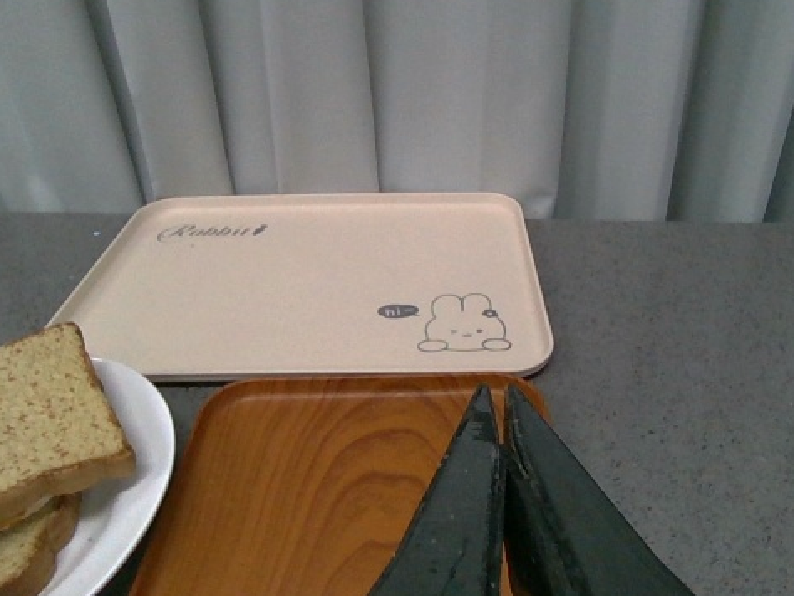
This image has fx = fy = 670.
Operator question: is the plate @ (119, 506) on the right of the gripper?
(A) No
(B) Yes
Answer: (A)
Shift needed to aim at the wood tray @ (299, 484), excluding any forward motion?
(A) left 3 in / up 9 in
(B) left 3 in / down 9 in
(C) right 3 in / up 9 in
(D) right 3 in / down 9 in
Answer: (B)
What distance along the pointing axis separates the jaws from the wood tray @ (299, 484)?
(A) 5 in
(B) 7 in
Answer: (B)
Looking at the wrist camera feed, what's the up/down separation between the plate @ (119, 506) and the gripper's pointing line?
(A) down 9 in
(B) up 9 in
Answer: (A)
